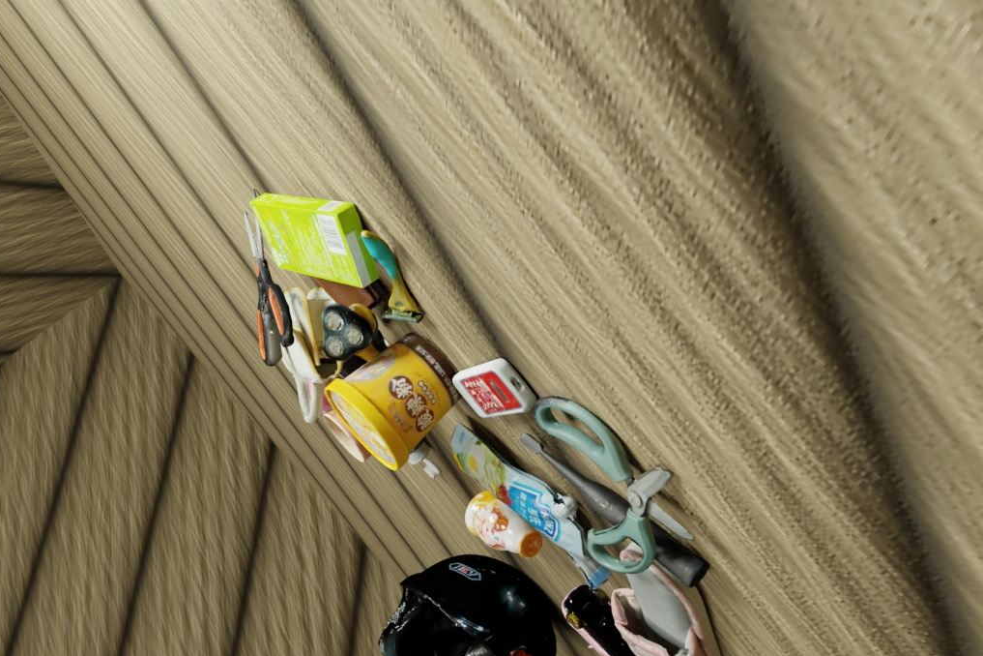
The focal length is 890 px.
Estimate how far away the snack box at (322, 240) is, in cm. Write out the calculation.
Opposite edges: (250, 201), (377, 278)
Actual size across the view ≈ 15.4 cm
Size in the image = √((377 − 250)² + (278 − 201)²) = 149 px
Depth = focal length × actual size / size in the image = 890 × 15.4 / 149 = 92.0 cm
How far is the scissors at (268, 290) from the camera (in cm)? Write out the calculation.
Opposite edges: (249, 213), (266, 364)
Actual size across the view ≈ 19.0 cm
Size in the image = √((266 − 249)² + (364 − 213)²) = 152 px
Depth = focal length × actual size / size in the image = 890 × 19.0 / 152 = 111.2 cm
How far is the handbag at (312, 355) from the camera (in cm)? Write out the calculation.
Opposite edges: (310, 289), (309, 423)
Actual size across the view ≈ 17.3 cm
Size in the image = √((310 − 309)² + (423 − 289)²) = 134 px
Depth = focal length × actual size / size in the image = 890 × 17.3 / 134 = 114.9 cm
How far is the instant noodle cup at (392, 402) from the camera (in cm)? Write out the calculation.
Opposite edges: (354, 436), (451, 364)
Actual size across the view ≈ 13.2 cm
Size in the image = √((451 − 354)² + (436 − 364)²) = 121 px
Depth = focal length × actual size / size in the image = 890 × 13.2 / 121 = 97.1 cm
